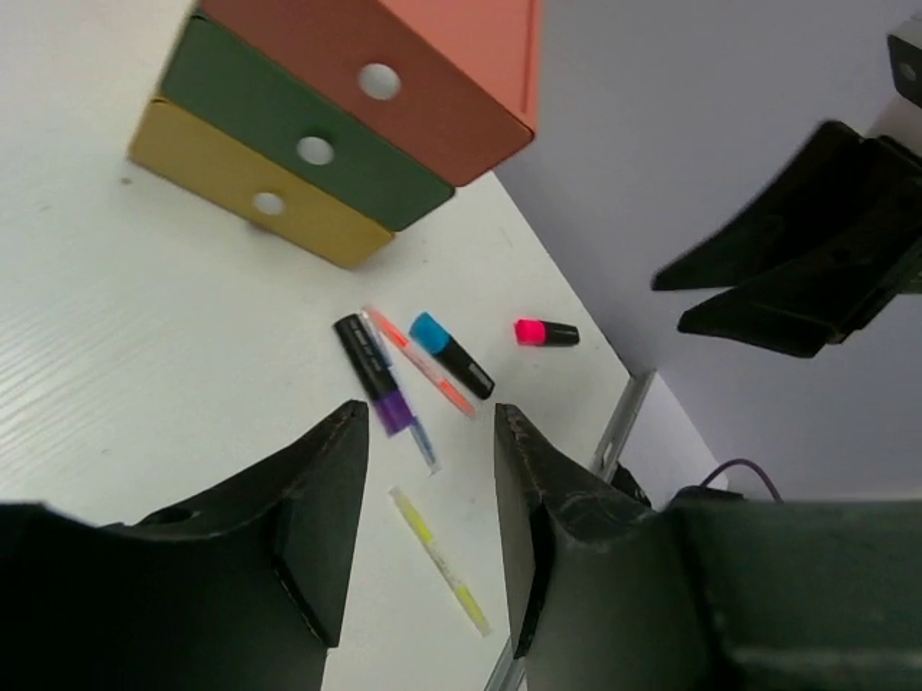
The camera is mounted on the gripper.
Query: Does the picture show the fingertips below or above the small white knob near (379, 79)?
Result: below
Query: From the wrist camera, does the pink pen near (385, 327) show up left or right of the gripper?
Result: left
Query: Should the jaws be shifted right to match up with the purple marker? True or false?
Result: false
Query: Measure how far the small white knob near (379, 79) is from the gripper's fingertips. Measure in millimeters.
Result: 240 mm
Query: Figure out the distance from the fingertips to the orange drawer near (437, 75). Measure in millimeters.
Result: 236 mm
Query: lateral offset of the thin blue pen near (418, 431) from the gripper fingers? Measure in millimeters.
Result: 24 mm left
